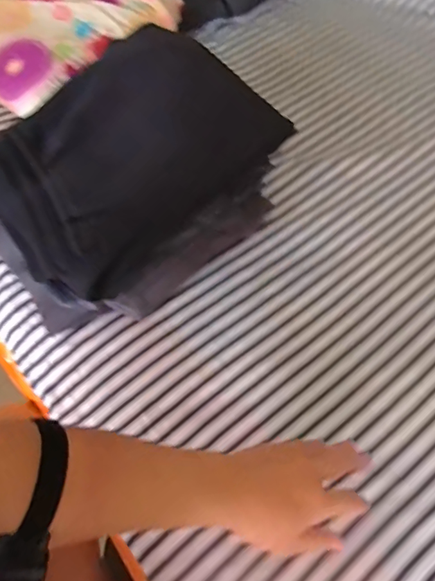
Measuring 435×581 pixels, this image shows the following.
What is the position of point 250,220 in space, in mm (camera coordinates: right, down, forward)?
(48, -103, 671)

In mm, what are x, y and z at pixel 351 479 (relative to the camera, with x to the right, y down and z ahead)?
(142, 200, 524)

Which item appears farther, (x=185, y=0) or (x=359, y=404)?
(x=185, y=0)

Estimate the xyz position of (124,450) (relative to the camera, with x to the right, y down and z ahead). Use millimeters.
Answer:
(-74, 126, 380)

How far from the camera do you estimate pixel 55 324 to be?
0.59m

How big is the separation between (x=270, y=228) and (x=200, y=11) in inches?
19.89

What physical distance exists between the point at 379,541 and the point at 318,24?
35.57 inches

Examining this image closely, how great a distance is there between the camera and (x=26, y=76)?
0.72 metres

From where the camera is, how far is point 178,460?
39.6 cm

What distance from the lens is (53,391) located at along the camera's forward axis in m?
0.57

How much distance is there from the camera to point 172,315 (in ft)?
2.02

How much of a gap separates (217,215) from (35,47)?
1.353ft

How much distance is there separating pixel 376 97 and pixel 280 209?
0.34 meters

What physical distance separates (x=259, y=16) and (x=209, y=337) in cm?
71.3

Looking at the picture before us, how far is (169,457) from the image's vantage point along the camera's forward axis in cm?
39.5

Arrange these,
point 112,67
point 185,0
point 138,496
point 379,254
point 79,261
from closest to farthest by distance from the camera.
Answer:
point 138,496 < point 79,261 < point 112,67 < point 379,254 < point 185,0

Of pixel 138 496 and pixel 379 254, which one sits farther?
pixel 379 254

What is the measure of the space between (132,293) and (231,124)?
9.66 inches

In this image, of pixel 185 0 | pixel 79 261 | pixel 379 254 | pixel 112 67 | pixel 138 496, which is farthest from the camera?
pixel 185 0

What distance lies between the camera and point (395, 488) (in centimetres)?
53.1

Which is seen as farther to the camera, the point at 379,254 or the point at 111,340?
the point at 379,254

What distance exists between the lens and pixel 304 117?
2.671ft

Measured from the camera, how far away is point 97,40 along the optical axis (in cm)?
76.3
